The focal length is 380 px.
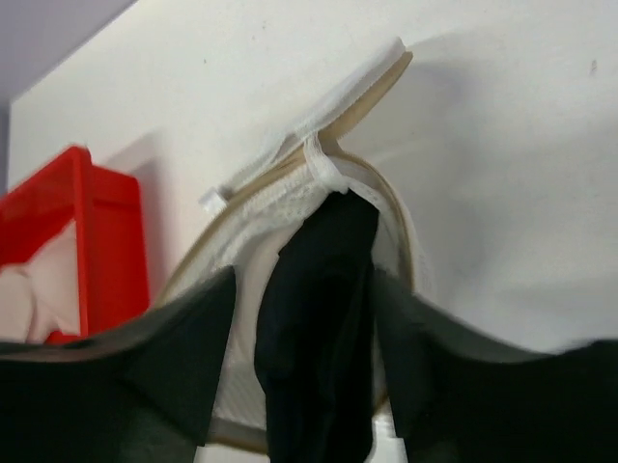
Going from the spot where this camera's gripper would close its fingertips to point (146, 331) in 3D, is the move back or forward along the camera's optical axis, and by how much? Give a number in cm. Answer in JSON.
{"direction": "back", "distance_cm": 6.5}

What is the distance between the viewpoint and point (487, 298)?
241mm

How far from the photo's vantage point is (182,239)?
0.397 m

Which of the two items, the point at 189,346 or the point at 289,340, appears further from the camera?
the point at 289,340

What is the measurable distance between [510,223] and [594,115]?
0.078 m

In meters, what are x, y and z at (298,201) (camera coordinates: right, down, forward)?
(-0.008, -0.013, 0.176)

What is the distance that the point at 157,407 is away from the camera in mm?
76

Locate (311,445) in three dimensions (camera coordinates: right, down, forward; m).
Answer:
(-0.002, 0.085, 0.148)

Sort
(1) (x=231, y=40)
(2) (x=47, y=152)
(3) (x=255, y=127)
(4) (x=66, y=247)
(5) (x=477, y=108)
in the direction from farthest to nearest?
1. (2) (x=47, y=152)
2. (4) (x=66, y=247)
3. (1) (x=231, y=40)
4. (3) (x=255, y=127)
5. (5) (x=477, y=108)

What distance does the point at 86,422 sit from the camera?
2.28 inches

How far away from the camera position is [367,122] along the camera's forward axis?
0.298 metres

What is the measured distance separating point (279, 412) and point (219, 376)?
4.0cm

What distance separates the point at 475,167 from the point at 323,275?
14.9 cm

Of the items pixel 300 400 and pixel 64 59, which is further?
pixel 64 59

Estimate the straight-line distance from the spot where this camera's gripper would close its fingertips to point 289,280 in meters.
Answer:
0.019

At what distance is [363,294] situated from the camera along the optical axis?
16.4 cm

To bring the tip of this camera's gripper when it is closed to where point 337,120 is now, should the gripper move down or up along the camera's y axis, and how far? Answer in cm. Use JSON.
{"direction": "up", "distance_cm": 6.9}

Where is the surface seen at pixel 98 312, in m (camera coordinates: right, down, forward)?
(-0.202, 0.077, 0.349)

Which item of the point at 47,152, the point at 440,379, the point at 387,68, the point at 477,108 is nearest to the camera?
the point at 440,379

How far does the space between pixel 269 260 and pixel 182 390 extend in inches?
3.82

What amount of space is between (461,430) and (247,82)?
369 millimetres

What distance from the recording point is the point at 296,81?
339 millimetres

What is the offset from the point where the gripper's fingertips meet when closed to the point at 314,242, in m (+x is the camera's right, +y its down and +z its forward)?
(0.004, -0.013, 0.020)

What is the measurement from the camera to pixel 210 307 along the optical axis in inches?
4.37

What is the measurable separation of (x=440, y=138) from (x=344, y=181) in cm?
13.1

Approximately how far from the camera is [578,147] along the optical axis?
22.4 centimetres

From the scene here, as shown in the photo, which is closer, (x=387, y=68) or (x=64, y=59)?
(x=387, y=68)
